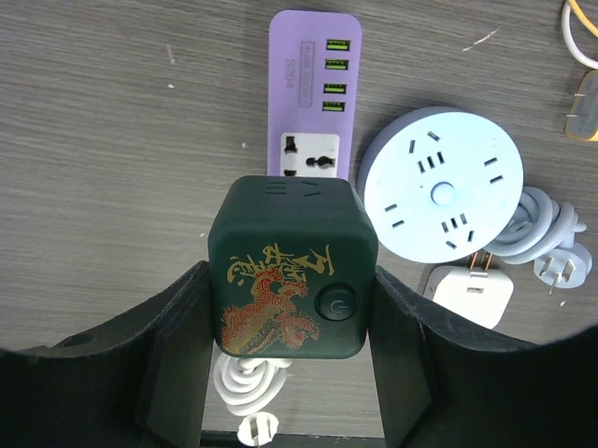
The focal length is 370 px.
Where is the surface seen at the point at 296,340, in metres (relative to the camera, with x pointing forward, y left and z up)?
(0.128, 0.001, -0.040)

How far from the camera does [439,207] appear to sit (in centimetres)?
23.4

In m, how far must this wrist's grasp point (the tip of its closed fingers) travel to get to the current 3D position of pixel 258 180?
0.04

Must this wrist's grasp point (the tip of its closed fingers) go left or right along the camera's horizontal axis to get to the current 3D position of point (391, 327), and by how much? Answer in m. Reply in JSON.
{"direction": "right", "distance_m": 0.028}

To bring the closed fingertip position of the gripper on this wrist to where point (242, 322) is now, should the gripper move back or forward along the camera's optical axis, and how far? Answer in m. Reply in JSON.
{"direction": "back", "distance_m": 0.024}

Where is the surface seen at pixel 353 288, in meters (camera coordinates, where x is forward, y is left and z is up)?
(0.121, -0.018, -0.021)

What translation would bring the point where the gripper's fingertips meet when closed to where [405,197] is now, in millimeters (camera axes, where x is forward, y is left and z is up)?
(82, -70, 36)

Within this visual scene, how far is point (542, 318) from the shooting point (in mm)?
326

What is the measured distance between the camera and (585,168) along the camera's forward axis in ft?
0.87

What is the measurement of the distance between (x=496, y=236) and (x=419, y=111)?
9.7 centimetres

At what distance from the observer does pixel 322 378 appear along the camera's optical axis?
1.108ft

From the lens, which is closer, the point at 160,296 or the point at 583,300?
the point at 160,296

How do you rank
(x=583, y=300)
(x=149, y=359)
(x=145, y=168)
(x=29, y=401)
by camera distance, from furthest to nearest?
1. (x=583, y=300)
2. (x=145, y=168)
3. (x=149, y=359)
4. (x=29, y=401)

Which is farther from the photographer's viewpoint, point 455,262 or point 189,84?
point 455,262

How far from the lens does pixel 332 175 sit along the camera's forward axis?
218mm

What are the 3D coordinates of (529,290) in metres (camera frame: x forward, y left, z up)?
(0.311, -0.196, -0.055)

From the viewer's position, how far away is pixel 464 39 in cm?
22.1

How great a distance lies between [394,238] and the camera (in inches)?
9.54

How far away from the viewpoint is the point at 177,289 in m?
0.11

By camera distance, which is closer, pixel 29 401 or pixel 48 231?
pixel 29 401

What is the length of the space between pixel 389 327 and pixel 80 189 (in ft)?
0.75

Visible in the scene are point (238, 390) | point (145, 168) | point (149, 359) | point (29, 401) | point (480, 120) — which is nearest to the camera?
point (29, 401)

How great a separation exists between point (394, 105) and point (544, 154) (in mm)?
118

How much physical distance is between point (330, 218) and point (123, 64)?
0.569 ft

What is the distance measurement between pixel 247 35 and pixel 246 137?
0.06 metres

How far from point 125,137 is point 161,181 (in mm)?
35

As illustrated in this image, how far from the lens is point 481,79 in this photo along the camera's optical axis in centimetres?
23.2
